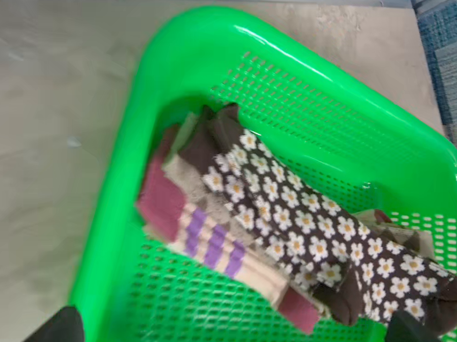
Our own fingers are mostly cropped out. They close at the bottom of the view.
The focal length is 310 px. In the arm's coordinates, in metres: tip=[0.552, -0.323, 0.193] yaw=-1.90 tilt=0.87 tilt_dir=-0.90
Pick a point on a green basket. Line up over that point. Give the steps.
Green basket: pixel (98, 256)
Going straight down, the gripper lands at: (127, 269)
Error right in the picture ≈ -0.029 m
Error up in the picture ≈ 0.013 m
Picture right, in the arm's axes = (cos(yaw), sin(yaw)) = (cos(-1.90), sin(-1.90)) = (-0.323, -0.946)
Picture up, in the arm's axes = (-sin(yaw), cos(yaw)) = (0.946, -0.323)
Move = error right · picture right + error up · picture up = -0.029 · (-0.323, -0.946) + 0.013 · (0.946, -0.323) = (0.022, 0.023) m
Target = tip + move = (0.552, -0.323) + (0.022, 0.023) = (0.574, -0.300) m
Distance to move = √(0.022² + 0.023²) = 0.032 m
Lined up before the move (within 0.02 m)? 0.032 ≥ 0.02, so no
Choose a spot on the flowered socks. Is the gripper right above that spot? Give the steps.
Flowered socks: pixel (295, 218)
Going straight down, the gripper lands at: (127, 269)
Error right in the picture ≈ 0.118 m
Error up in the picture ≈ 0.035 m
Picture right, in the arm's axes = (cos(yaw), sin(yaw)) = (cos(-1.90), sin(-1.90)) = (-0.323, -0.946)
Picture up, in the arm's axes = (-sin(yaw), cos(yaw)) = (0.946, -0.323)
Move = error right · picture right + error up · picture up = 0.118 · (-0.323, -0.946) + 0.035 · (0.946, -0.323) = (-0.005, -0.123) m
Target = tip + move = (0.552, -0.323) + (-0.005, -0.123) = (0.547, -0.446) m
Distance to move = √((-0.005)² + (-0.123)²) = 0.123 m
Lined up (within 0.02 m)? 0.123 ≥ 0.02, so no
